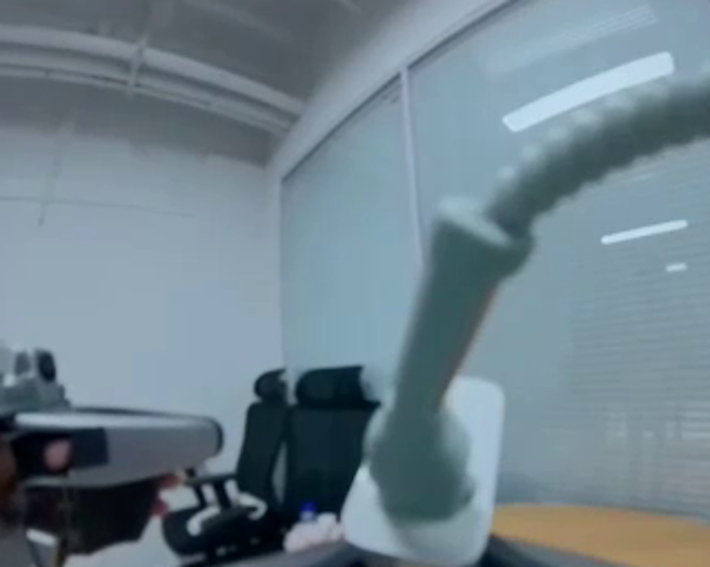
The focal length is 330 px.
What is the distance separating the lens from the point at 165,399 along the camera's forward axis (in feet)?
5.551

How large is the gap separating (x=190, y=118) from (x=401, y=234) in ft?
6.154

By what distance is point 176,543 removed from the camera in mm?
1115

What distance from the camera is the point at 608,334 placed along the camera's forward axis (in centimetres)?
63.3

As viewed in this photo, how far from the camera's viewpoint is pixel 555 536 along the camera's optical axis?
0.454 meters

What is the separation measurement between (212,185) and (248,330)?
95.8cm

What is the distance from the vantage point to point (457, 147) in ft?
3.632

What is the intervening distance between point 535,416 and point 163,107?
272.7 cm

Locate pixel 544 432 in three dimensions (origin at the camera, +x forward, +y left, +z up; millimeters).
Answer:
(707, -483, -368)

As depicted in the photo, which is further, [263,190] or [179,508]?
[263,190]

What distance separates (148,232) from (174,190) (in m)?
0.319

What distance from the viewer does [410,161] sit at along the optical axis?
1.277 meters

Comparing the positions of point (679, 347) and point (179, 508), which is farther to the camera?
point (179, 508)

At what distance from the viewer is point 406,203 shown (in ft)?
4.186

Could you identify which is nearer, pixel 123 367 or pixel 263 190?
pixel 123 367

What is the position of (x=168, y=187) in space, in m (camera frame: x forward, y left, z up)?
(2.039, 1.134, 0.613)

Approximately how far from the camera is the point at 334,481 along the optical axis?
1094 mm

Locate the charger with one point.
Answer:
(428, 465)
